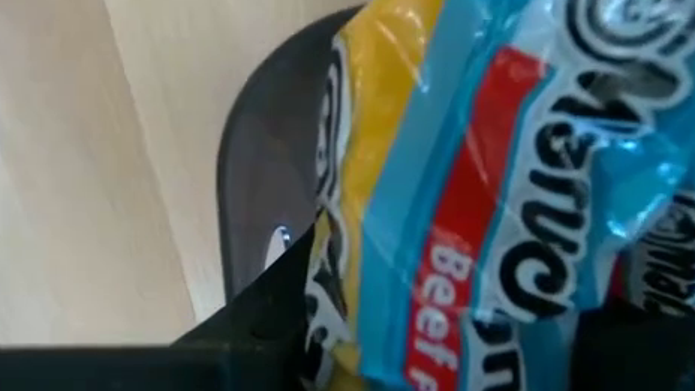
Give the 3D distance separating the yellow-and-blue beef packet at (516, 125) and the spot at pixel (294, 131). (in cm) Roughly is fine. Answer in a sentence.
Measured in 3D, the distance from the yellow-and-blue beef packet at (516, 125) to the spot at pixel (294, 131) is 10 cm.
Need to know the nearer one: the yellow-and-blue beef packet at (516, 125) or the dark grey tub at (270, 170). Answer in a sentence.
Comparing the yellow-and-blue beef packet at (516, 125) with the dark grey tub at (270, 170), the nearer to the camera is the yellow-and-blue beef packet.
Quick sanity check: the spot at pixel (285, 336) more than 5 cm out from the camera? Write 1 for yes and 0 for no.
1
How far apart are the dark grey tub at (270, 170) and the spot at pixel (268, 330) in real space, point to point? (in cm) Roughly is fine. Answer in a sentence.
The Euclidean distance from the dark grey tub at (270, 170) to the spot at pixel (268, 330) measures 9 cm.
